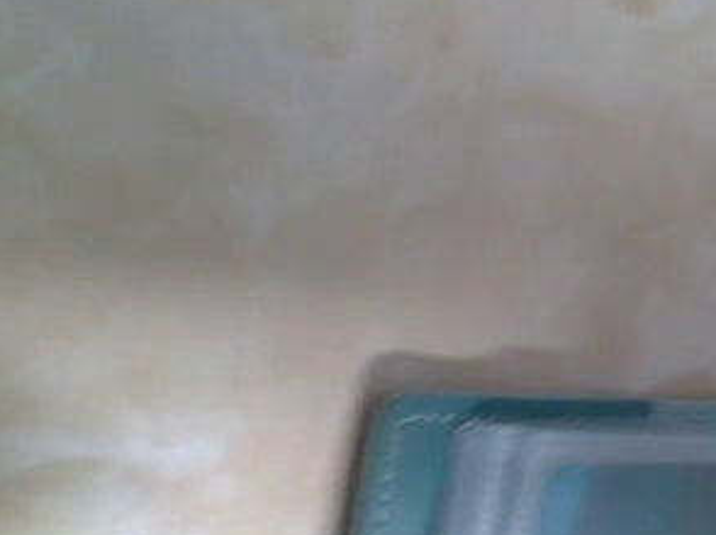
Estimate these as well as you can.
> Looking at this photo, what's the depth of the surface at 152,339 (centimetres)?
Seen from the camera, the surface at 152,339 lies at a depth of 11.7 centimeters.
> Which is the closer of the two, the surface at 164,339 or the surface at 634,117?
From the camera's viewpoint, the closer of the surface at 164,339 and the surface at 634,117 is the surface at 164,339.
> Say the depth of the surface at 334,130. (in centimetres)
The camera is separated from the surface at 334,130 by 12.6 centimeters.
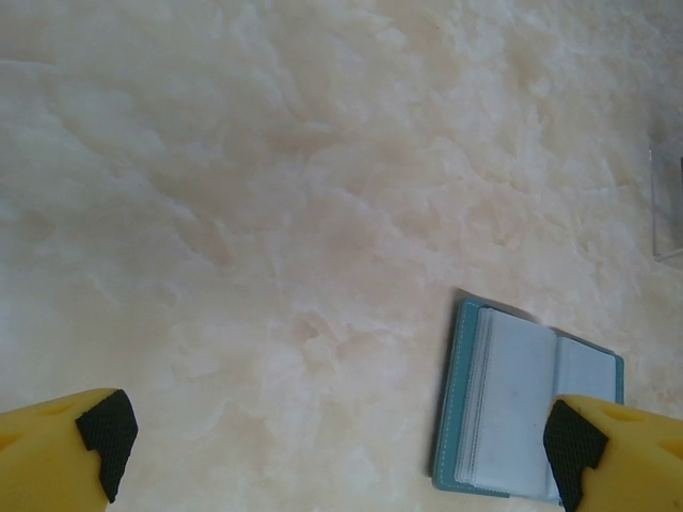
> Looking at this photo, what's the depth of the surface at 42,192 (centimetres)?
Seen from the camera, the surface at 42,192 lies at a depth of 16.5 centimeters.
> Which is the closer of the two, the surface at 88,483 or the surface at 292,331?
From the camera's viewpoint, the closer of the surface at 88,483 and the surface at 292,331 is the surface at 88,483.
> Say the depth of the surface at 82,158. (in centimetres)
The camera is separated from the surface at 82,158 by 17.3 centimeters.
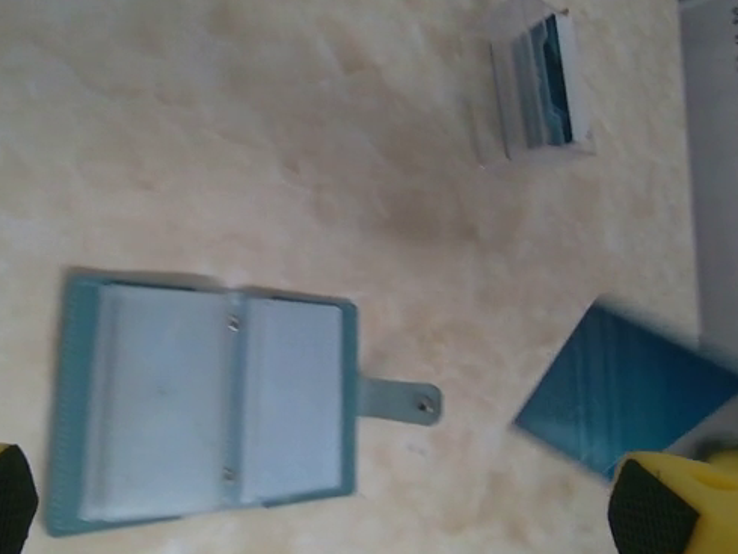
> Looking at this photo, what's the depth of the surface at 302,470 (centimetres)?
Seen from the camera, the surface at 302,470 lies at a depth of 29.9 centimeters.
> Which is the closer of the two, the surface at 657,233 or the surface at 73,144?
From the camera's viewpoint, the closer of the surface at 657,233 and the surface at 73,144 is the surface at 73,144.
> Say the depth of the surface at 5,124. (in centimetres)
The camera is separated from the surface at 5,124 by 22.6 centimeters.
